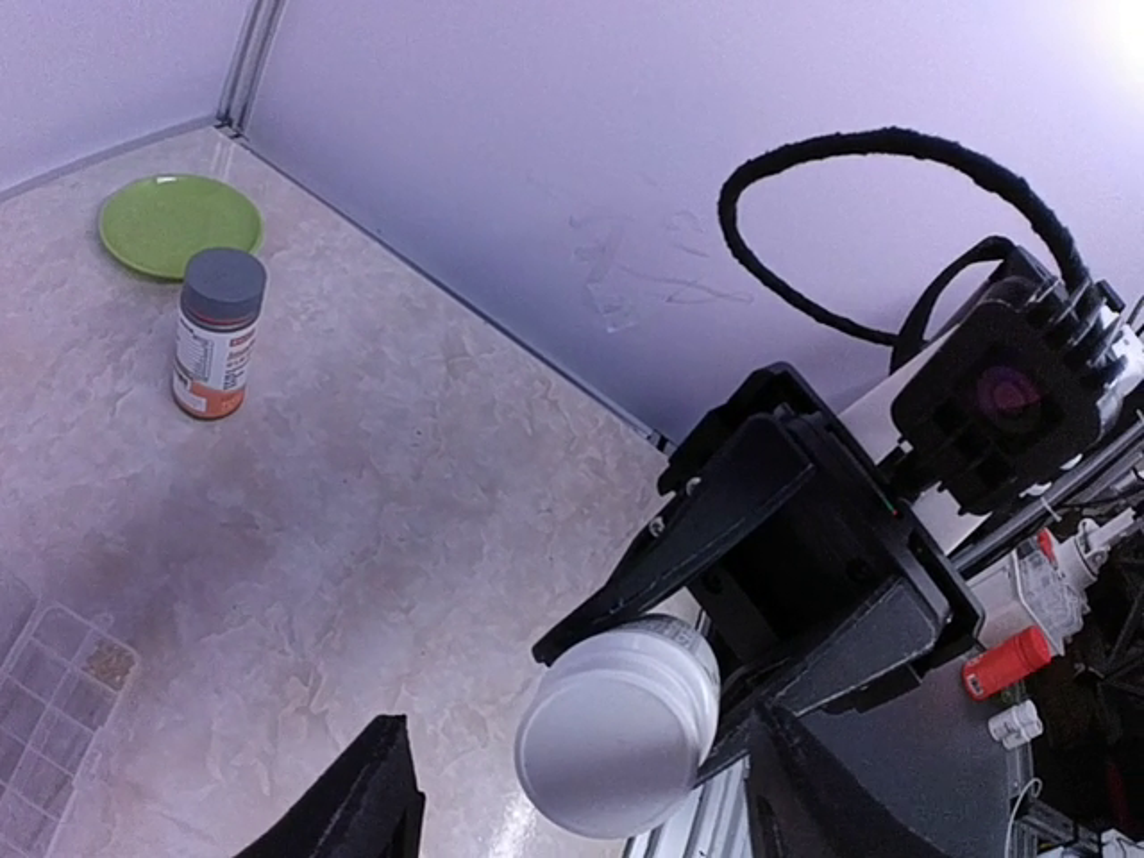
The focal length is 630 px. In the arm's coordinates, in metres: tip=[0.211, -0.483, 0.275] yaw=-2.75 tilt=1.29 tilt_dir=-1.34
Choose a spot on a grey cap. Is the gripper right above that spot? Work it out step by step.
Grey cap: pixel (224, 281)
Where the gripper would land: (582, 742)
Offset right in the picture ≈ -0.146 m
Offset up in the picture ≈ 0.258 m
Picture right, in the arm's axes = (cos(yaw), sin(yaw)) = (cos(-2.75), sin(-2.75)) = (-0.924, -0.382)
Picture up, in the arm's axes = (-sin(yaw), cos(yaw)) = (0.382, -0.924)
Move = offset right × picture right + offset up × picture up = -0.146 × (-0.924, -0.382) + 0.258 × (0.382, -0.924) = (0.233, -0.183) m
Target = tip + move = (0.211, -0.483) + (0.233, -0.183) = (0.444, -0.666) m
Length of the move = √(0.233² + (-0.183)²) = 0.296 m
Lined up (within 0.02 m)? 0.296 ≥ 0.02, so no
